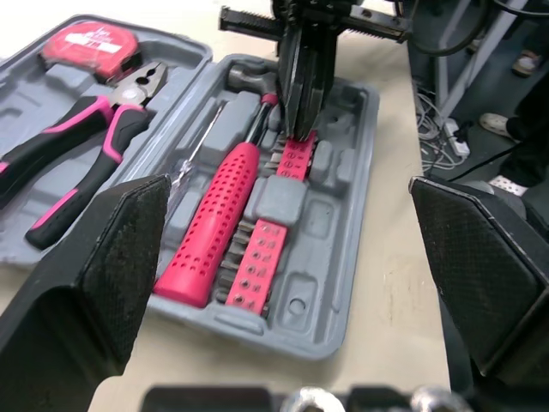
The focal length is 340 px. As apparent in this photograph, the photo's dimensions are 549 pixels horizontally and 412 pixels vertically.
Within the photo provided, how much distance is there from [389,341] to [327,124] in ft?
0.51

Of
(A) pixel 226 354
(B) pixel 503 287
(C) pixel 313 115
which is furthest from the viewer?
(C) pixel 313 115

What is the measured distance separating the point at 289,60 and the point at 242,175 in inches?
3.01

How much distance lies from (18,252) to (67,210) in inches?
1.17

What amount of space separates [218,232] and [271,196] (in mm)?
38

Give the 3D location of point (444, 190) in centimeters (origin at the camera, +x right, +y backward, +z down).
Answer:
(4.1, -8.1, -0.4)

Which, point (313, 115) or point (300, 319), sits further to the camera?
point (313, 115)

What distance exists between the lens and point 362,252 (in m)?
0.20

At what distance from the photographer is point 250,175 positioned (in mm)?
203

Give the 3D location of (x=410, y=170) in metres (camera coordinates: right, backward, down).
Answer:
(0.100, -0.245, -0.025)

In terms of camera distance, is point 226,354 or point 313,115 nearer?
point 226,354

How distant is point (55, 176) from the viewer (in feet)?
0.65

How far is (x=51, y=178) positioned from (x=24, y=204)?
21 millimetres

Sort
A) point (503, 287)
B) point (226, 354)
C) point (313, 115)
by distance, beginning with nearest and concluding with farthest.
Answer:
1. point (503, 287)
2. point (226, 354)
3. point (313, 115)

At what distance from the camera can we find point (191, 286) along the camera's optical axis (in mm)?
152

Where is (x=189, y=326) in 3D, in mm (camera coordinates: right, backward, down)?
(-37, -146, 53)

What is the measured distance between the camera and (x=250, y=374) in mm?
147

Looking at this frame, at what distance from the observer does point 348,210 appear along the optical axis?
0.664 feet

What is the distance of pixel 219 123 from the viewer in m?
0.23

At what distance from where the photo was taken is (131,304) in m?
0.07

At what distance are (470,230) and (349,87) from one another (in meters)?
0.22

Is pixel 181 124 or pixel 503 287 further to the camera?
pixel 181 124

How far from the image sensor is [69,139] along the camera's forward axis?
0.693 feet
